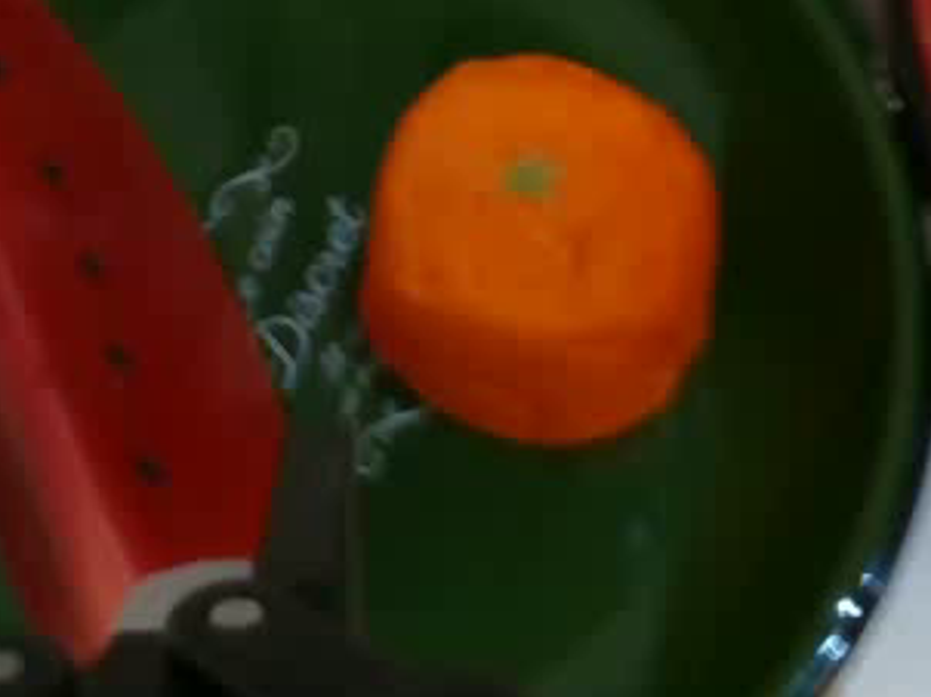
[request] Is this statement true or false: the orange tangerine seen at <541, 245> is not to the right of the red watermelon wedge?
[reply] false
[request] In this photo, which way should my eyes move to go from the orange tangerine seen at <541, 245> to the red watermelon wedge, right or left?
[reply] left
